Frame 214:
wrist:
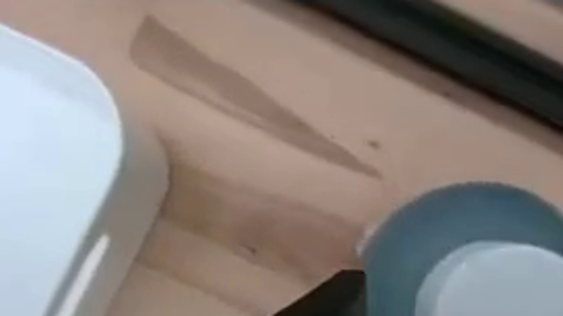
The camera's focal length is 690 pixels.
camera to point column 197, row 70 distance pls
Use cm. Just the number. 27.3
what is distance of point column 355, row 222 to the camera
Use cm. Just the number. 26.1
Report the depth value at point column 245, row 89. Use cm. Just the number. 27.1
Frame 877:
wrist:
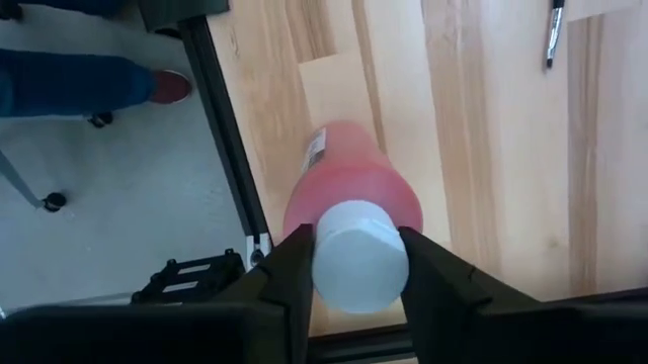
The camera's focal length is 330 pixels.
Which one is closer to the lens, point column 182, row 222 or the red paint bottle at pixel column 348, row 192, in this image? red paint bottle at pixel column 348, row 192
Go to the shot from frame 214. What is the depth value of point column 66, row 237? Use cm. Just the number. 27.1
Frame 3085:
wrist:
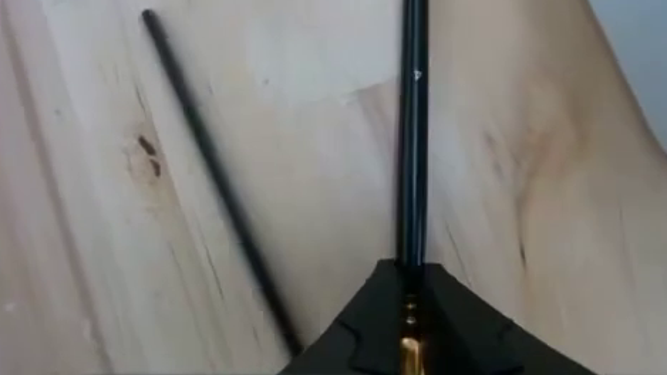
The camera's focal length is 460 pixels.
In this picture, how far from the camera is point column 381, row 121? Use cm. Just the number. 9.6
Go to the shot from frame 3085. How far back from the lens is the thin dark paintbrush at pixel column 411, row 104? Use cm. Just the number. 9.4
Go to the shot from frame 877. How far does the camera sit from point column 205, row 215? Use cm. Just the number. 111.7
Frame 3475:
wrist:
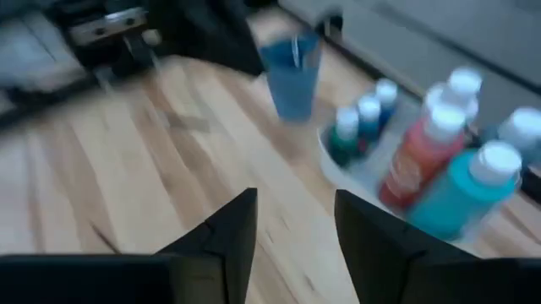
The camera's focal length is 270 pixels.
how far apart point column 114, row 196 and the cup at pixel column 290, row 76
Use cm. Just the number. 32.0
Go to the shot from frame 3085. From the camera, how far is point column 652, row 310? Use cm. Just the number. 9.1
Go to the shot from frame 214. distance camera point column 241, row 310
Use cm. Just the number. 26.2
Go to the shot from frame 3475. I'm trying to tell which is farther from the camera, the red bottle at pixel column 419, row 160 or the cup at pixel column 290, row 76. cup
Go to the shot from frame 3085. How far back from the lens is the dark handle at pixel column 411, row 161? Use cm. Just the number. 9.4
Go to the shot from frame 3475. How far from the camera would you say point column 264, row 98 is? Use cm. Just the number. 50.5
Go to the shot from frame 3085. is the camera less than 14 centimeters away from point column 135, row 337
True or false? true
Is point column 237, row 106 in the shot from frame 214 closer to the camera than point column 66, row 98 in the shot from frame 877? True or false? true
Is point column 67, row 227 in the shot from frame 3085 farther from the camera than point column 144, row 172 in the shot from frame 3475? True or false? false
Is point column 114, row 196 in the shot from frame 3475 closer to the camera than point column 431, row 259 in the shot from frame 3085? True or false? false
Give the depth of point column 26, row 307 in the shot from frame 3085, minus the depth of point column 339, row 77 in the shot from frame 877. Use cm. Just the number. -12.9
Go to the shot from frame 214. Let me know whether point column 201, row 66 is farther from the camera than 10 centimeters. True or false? true
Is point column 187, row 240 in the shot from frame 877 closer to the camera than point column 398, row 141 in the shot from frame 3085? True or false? false
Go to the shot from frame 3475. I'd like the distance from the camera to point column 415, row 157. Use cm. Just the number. 26.5
